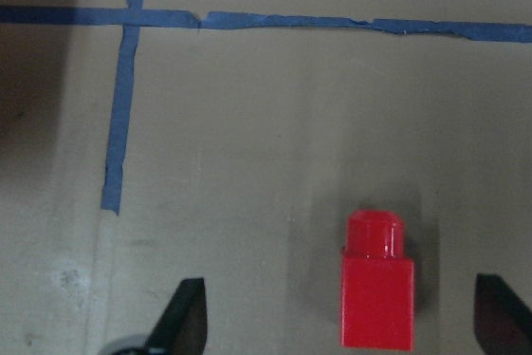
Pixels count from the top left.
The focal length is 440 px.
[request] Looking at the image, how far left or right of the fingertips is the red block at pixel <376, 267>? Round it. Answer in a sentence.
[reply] The sideways correction needed to align the end effector with the red block at pixel <376, 267> is 0.02 m right.
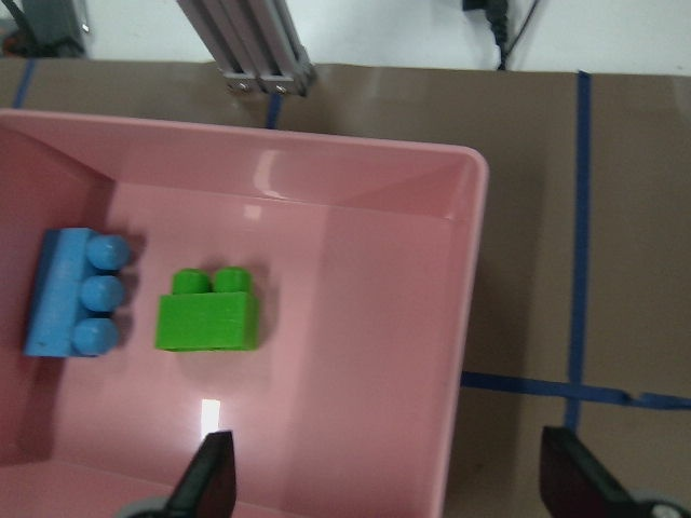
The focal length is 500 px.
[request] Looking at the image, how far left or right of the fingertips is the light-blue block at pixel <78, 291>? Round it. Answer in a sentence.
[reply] The sideways correction needed to align the end effector with the light-blue block at pixel <78, 291> is 0.21 m left.
